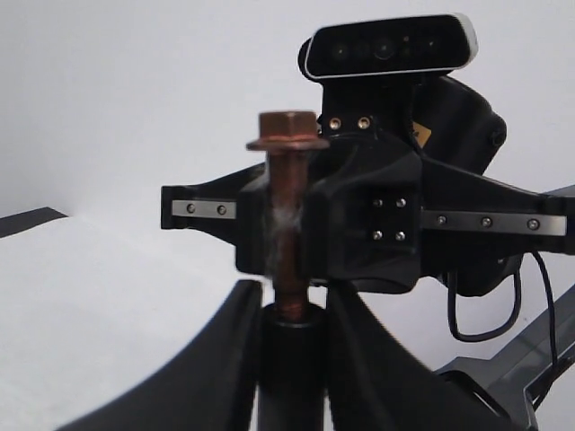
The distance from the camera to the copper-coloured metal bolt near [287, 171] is 10.4 cm.
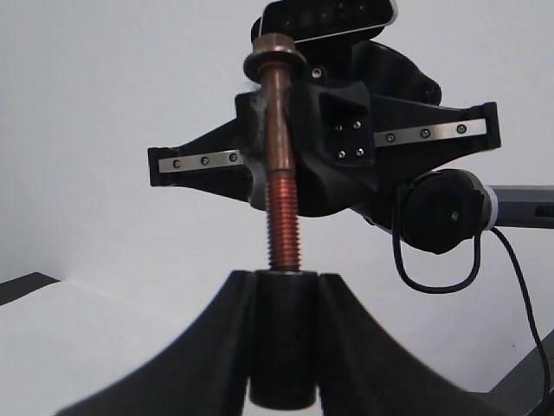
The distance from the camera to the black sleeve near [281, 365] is 10.7 cm.
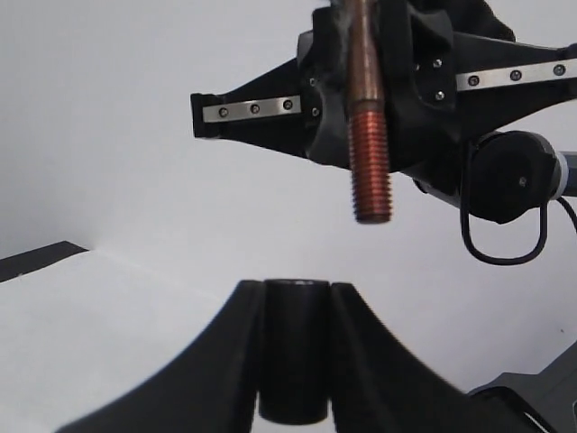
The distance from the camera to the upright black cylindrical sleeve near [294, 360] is 10.3 cm.
